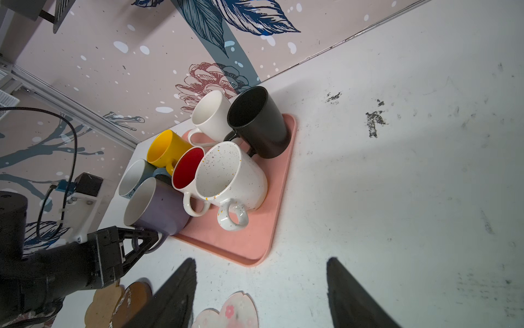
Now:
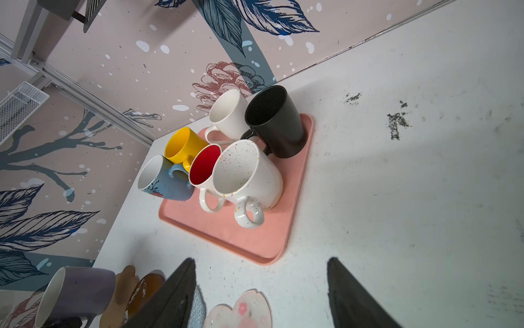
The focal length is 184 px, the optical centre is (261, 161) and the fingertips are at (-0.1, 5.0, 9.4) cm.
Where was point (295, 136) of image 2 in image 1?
[278, 136]
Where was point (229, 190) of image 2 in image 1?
[212, 193]
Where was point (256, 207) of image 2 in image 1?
[240, 209]
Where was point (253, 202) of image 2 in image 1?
[236, 204]
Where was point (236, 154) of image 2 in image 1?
[219, 156]
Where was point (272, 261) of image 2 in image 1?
[257, 262]
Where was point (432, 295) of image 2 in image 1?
[407, 286]
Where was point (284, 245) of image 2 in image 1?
[269, 245]
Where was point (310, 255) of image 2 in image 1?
[295, 254]
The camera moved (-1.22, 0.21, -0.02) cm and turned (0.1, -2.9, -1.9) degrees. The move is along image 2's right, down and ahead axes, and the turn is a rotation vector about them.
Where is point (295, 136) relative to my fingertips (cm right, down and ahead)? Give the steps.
In image 1: (278, 136)
Lens distortion: small
Corrected for the turn = (278, 136) rotated by (-0.1, 2.9, 1.9) degrees = (288, 137)
Parallax in x = 288 - 295 = -7 px, too small to triangulate
Depth by eye ≈ 31.8 cm
Right of the camera ≈ 5.9 cm
Down from the camera ≈ -4.0 cm
From the fingertips = (right, down, depth) - fingertips = (5.9, -4.0, 31.8) - (-0.1, 5.0, 9.4) = (6.0, -9.0, 22.4) cm
Would closing now pinch that exact spot? no
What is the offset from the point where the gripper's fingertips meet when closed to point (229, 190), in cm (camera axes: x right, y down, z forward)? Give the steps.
In image 1: (212, 193)
Lens distortion: small
Corrected for the turn = (212, 193) rotated by (-0.1, 2.9, 1.9) degrees = (221, 191)
Parallax in x = 221 - 229 = -8 px, too small to triangulate
Depth by eye ≈ 30.6 cm
Right of the camera ≈ -5.3 cm
Down from the camera ≈ 4.6 cm
From the fingertips = (right, down, depth) - fingertips = (-5.3, 4.6, 30.6) - (-0.1, 5.0, 9.4) = (-5.2, -0.4, 21.2) cm
Would closing now pinch that exact spot? no
